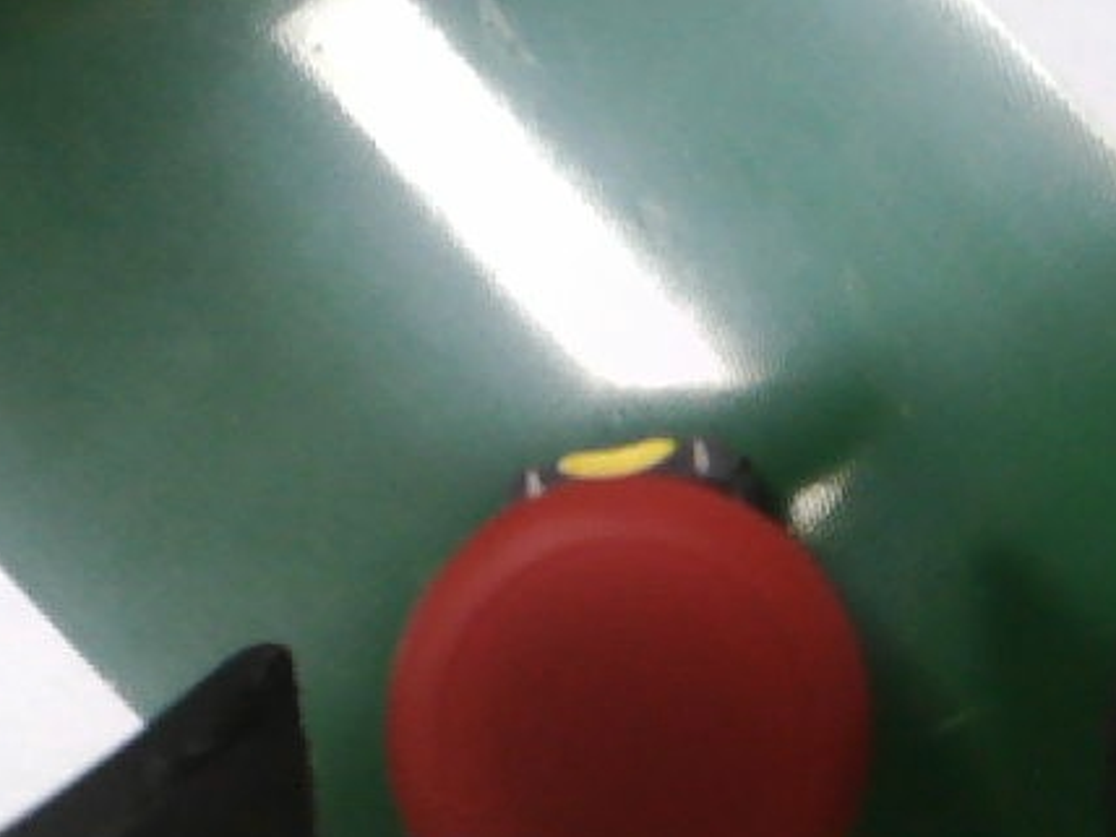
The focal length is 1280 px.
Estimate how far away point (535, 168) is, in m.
0.175
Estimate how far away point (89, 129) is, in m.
0.176
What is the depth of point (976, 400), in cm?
17.2
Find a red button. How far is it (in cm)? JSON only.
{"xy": [632, 713], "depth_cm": 11.7}
